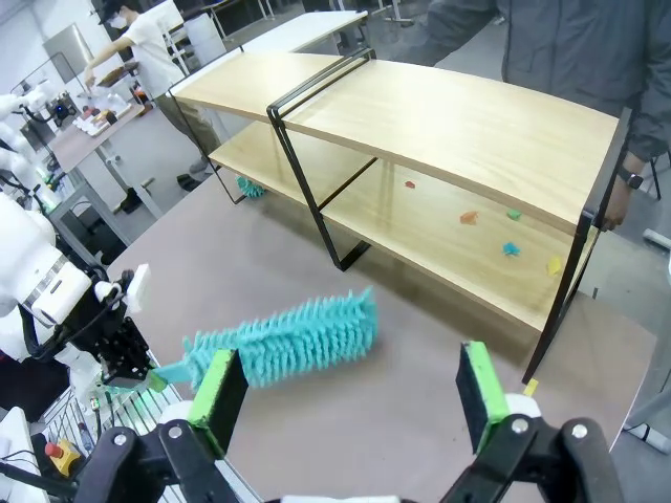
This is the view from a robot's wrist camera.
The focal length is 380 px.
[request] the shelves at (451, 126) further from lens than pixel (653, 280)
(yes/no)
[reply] No
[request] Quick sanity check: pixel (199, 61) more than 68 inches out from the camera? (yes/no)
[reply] Yes
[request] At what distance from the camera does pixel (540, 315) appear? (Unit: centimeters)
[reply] 40.6 centimeters
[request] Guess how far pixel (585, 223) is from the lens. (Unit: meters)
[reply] 0.253 meters
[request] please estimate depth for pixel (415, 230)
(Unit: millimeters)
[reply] 542 millimeters
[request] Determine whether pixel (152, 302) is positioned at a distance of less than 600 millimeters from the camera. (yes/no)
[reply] No
